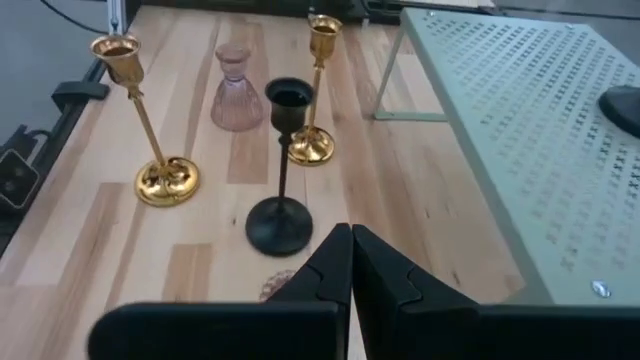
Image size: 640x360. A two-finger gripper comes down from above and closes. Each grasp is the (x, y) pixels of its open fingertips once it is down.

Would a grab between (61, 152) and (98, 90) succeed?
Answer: No

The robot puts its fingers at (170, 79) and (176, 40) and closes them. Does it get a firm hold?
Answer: No

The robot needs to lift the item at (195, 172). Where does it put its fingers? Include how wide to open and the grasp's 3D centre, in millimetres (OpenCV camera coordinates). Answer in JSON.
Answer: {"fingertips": [[80, 80], [174, 82]], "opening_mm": 70, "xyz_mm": [-154, -81, 258]}

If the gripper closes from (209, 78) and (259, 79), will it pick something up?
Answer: Yes

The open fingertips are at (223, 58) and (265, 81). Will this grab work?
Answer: Yes

